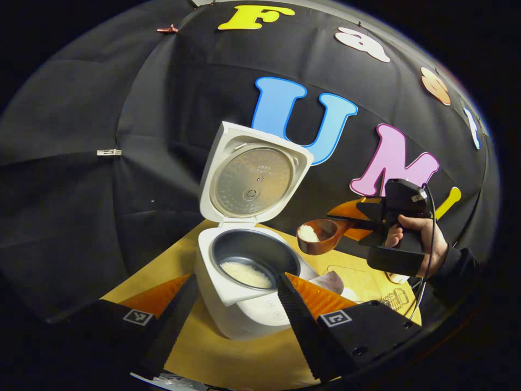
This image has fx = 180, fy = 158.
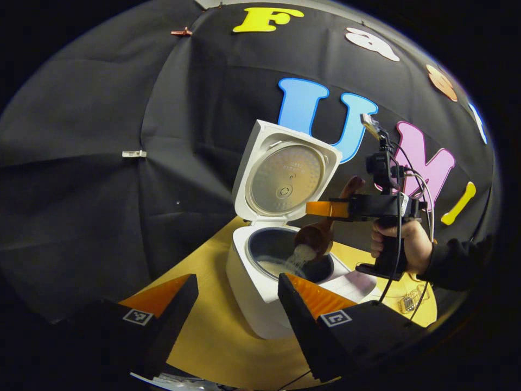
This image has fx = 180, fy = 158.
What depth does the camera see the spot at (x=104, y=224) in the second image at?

16.7 inches

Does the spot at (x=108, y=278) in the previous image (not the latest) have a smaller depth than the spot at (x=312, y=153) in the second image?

No

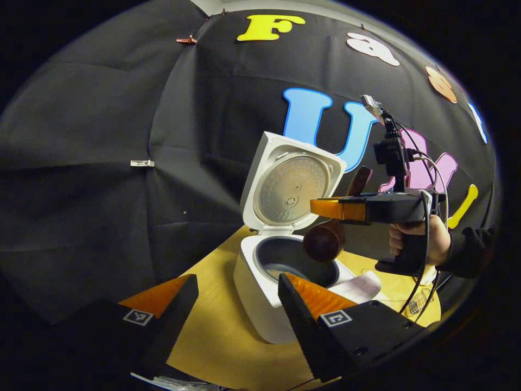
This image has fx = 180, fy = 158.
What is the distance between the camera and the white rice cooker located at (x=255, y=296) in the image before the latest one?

9.4 inches

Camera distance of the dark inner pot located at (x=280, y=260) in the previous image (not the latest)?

17.9 inches

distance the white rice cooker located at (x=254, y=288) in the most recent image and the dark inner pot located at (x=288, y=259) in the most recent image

7.5 inches

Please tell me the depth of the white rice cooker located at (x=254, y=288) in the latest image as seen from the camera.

10.8 inches

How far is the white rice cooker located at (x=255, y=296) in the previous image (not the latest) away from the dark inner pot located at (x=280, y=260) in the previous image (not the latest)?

8.9 inches

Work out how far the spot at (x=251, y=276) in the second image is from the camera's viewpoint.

10.2 inches

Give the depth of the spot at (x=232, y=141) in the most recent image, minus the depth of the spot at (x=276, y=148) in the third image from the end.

11.4 inches

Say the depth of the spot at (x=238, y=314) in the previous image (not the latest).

11.3 inches

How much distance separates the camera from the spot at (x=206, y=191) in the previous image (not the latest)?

29.4 inches

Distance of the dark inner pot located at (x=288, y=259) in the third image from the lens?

17.5 inches

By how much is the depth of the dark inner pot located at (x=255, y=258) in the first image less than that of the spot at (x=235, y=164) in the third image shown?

8.4 inches

